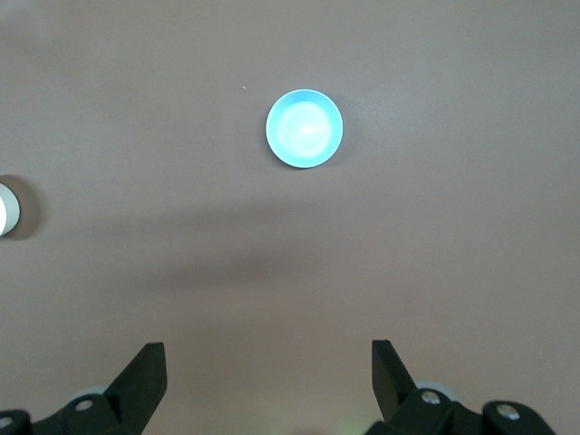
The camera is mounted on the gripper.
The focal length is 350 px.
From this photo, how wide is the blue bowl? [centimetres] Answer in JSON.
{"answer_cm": 12.4}

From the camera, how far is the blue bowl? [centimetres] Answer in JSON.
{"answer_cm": 58.6}

